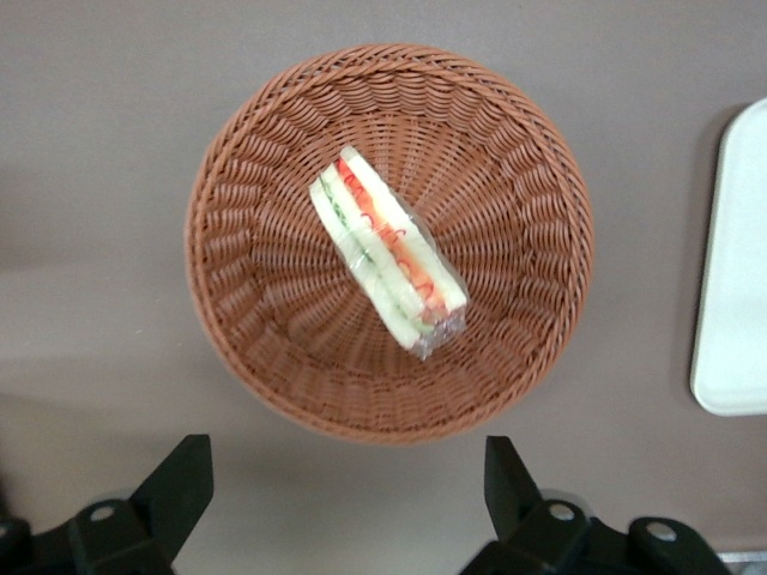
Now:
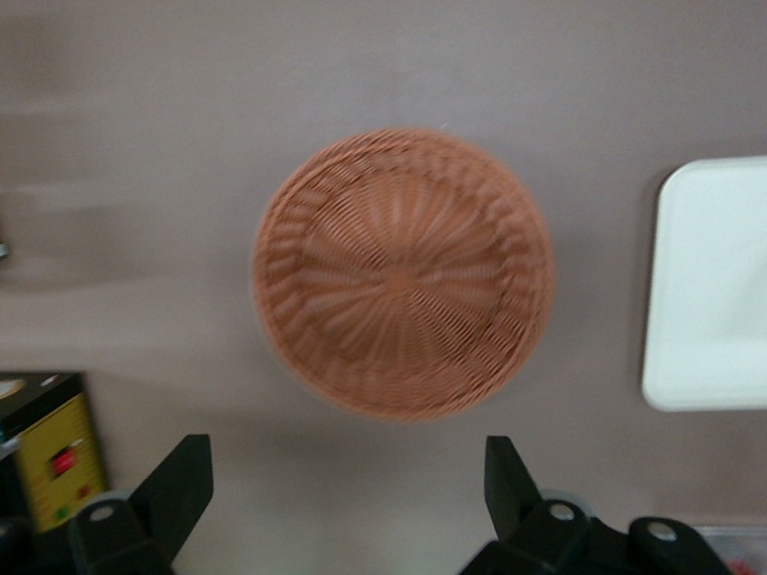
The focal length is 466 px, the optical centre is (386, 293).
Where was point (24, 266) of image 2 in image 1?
out of view
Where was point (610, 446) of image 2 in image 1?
[648, 460]
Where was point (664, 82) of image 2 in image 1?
out of view
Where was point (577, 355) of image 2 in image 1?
[610, 350]
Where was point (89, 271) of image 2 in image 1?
out of view
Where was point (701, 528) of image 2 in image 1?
[755, 554]
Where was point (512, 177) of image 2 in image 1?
[541, 113]
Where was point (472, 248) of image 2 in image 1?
[482, 216]
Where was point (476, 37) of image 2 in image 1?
out of view
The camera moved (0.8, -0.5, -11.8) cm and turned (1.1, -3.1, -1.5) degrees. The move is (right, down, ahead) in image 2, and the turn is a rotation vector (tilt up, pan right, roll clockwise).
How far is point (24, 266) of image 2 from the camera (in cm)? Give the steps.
In image 1: out of view, so can't triangulate
Estimated depth ≈ 53.6 cm
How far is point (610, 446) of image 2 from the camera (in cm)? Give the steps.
In image 1: (648, 460)
Lens distortion: small
Without the rotation = (648, 460) rotated by (-1.1, 3.1, 1.5) degrees = (680, 483)
Parallax in x = 680 − 610 = 70 px
Pixels from centre = 680 − 386 = 294 px
Depth = (focal length × move right − pixels from centre × move ahead) / parallax = (466 × 0.8 − 294 × (-11.8)) / 70 = (372.8 − (-3469.2)) / 70 = 3842 / 70 = 54.9 cm
